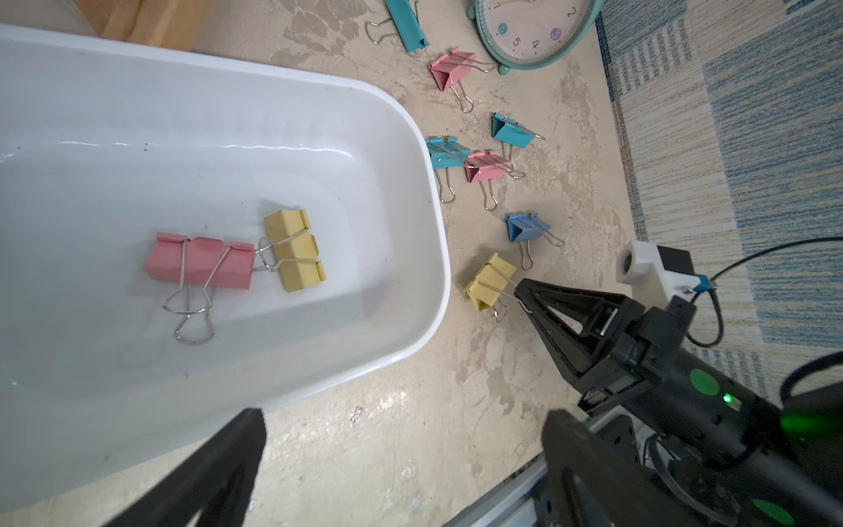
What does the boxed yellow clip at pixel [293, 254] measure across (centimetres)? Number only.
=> 2.8
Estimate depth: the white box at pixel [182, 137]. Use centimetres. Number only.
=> 17.9
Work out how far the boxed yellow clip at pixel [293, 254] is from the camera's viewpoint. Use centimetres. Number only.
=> 19.2
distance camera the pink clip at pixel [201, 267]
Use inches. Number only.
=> 6.7
